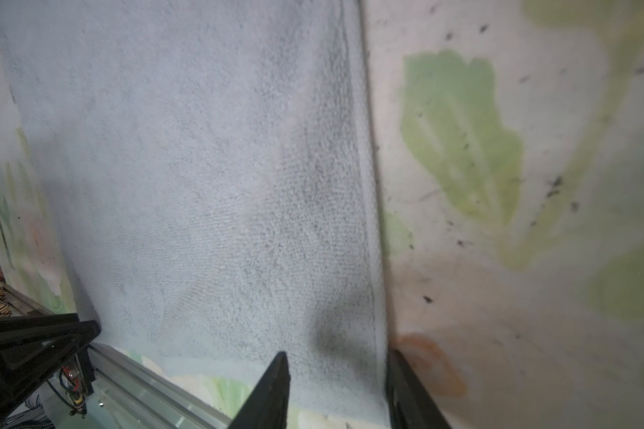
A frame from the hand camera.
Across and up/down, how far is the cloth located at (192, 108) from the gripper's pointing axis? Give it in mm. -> Shift 66 mm to the left and 83 mm up.
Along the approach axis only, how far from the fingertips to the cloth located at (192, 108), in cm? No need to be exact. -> 6 cm forward.
